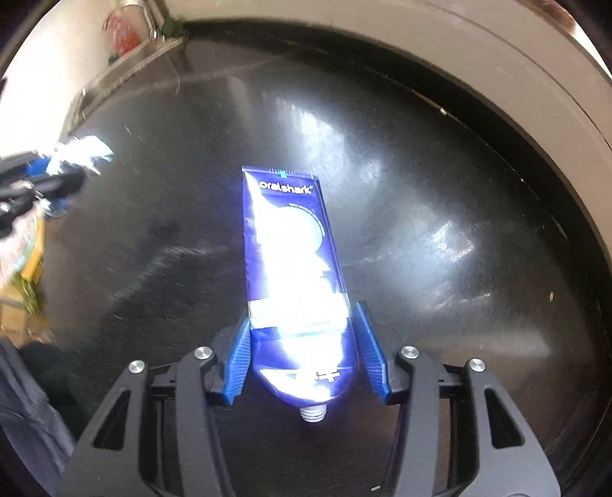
Would you mind estimating how wide the blue toothpaste tube at <302, 342> is? Report lengths in centimetres. Round it. Leave out the unit.
5
